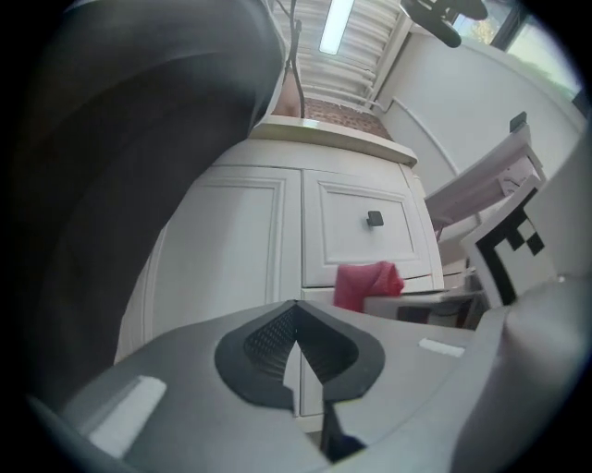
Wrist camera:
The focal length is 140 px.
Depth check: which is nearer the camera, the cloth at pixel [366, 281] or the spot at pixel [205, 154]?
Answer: the cloth at pixel [366, 281]
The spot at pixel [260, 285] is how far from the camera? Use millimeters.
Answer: about 193 mm
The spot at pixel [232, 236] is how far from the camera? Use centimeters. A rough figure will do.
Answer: about 21 cm
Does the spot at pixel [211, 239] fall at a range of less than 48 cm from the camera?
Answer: yes
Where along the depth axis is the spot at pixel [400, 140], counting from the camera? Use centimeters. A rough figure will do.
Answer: about 119 cm
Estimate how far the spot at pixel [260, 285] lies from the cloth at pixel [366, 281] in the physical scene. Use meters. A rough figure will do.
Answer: about 0.14 m
